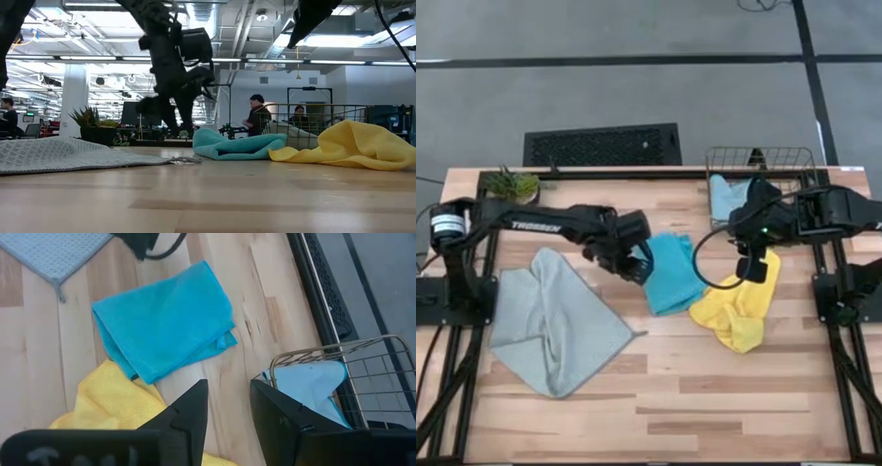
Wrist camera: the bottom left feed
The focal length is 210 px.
Operator: Quick sanity check: is the pale blue towel at pixel (311, 381) closer than 24 inches to the end effector tips? Write 1 for yes and 0 for no.
Robot: 1
